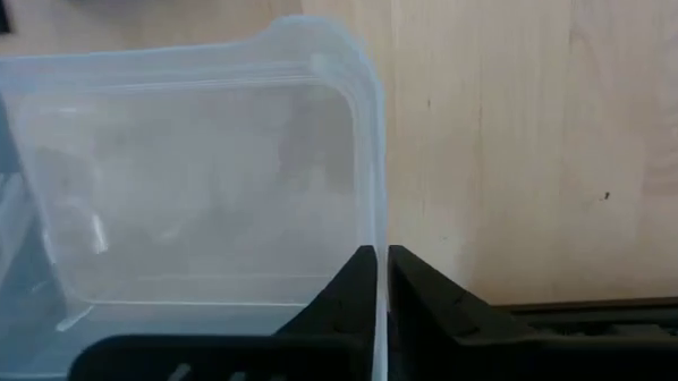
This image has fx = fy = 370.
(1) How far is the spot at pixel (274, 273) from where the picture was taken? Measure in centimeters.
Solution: It's 24.0 centimeters away.
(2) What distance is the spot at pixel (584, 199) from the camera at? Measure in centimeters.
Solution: 21.1 centimeters or so.
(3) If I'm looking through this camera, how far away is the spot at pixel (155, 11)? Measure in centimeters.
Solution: Roughly 20.8 centimeters.
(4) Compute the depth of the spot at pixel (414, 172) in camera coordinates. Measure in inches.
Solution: It's roughly 8.5 inches from the lens.
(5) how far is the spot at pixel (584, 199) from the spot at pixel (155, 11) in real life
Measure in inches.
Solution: I'd say 10.5 inches.
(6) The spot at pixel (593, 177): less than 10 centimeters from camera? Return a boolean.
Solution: False
